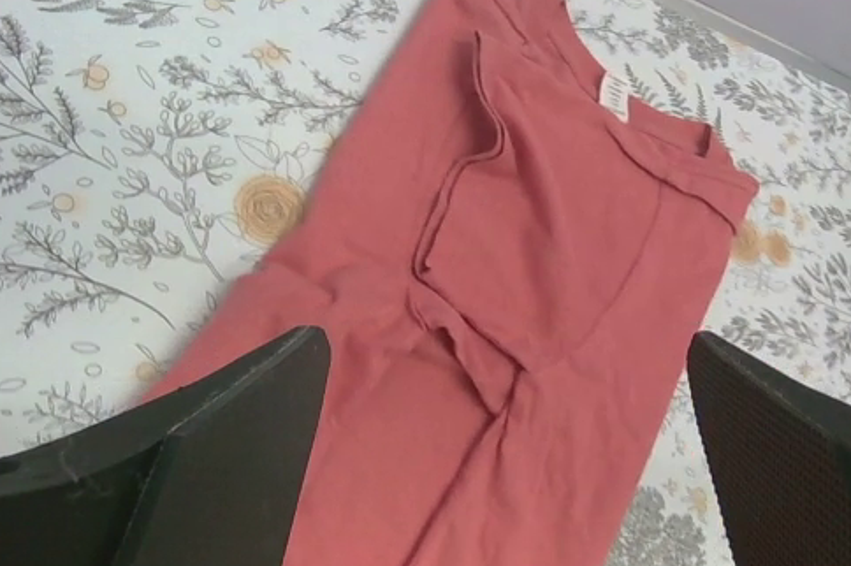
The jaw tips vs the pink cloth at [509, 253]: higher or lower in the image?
Lower.
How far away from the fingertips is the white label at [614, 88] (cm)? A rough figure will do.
~39 cm.
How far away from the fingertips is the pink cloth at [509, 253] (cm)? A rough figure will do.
~28 cm.
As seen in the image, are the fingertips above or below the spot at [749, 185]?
Below.
